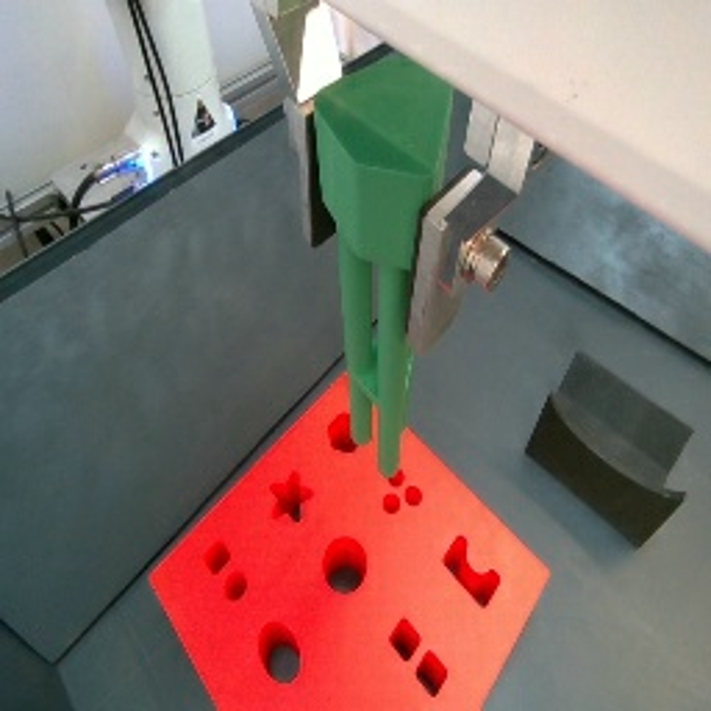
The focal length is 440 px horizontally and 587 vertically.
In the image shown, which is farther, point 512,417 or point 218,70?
point 218,70

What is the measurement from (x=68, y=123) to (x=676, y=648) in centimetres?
101.4

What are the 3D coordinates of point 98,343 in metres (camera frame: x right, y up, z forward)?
(-0.219, 0.010, 0.380)

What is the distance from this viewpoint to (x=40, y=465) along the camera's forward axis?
0.355 m

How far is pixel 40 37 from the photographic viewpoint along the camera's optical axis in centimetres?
70.0

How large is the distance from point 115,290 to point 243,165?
16.0cm

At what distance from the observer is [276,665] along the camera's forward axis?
1.155 ft

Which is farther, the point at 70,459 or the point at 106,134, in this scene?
the point at 106,134

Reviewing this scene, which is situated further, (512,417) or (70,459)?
(512,417)

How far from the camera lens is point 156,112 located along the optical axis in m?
0.564

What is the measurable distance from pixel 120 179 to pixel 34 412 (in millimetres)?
383

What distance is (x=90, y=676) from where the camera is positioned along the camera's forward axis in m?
0.357

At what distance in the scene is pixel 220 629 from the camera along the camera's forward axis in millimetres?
328

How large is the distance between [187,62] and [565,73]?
1.891ft

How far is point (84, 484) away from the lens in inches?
14.67

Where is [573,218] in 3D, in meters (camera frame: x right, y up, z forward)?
(0.306, 0.143, 0.584)

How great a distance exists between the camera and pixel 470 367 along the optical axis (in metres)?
0.516

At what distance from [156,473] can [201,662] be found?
0.143 meters

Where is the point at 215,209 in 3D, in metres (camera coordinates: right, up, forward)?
(-0.134, 0.113, 0.440)

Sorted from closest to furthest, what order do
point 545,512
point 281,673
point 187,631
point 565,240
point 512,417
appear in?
1. point 187,631
2. point 281,673
3. point 545,512
4. point 512,417
5. point 565,240

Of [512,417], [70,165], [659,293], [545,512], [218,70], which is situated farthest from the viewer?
[218,70]

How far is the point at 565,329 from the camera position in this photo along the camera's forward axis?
1.794 ft
